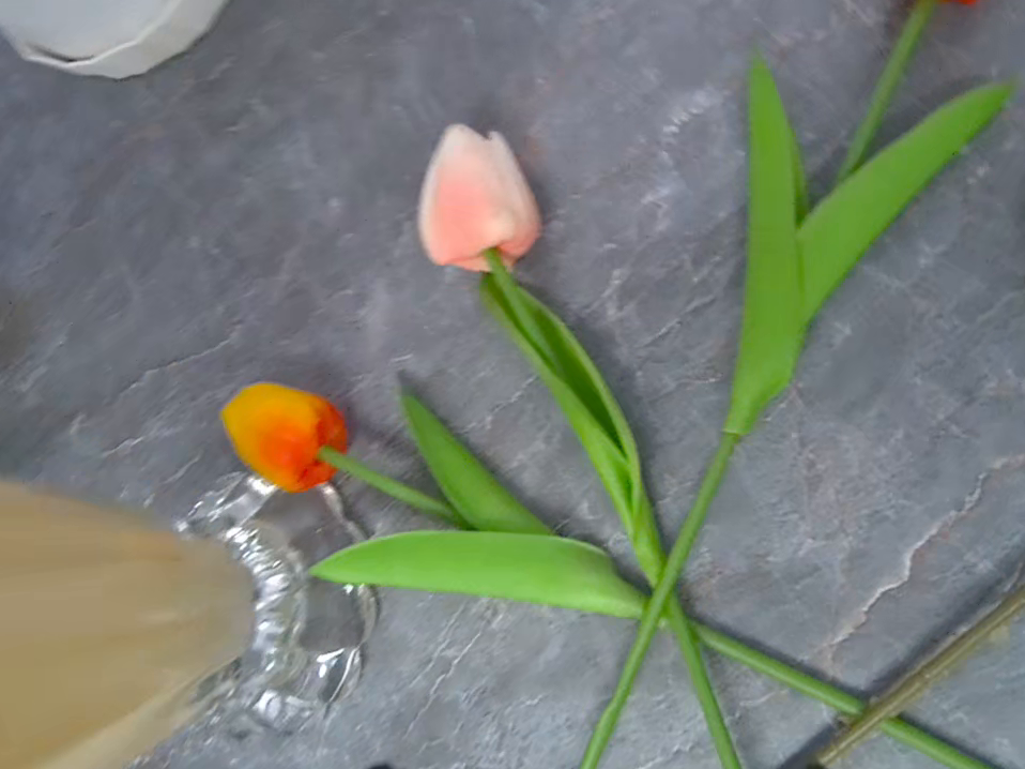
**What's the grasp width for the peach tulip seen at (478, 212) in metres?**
0.038 metres, roughly.

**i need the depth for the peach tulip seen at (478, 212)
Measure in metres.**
Roughly 0.224 metres from the viewpoint.

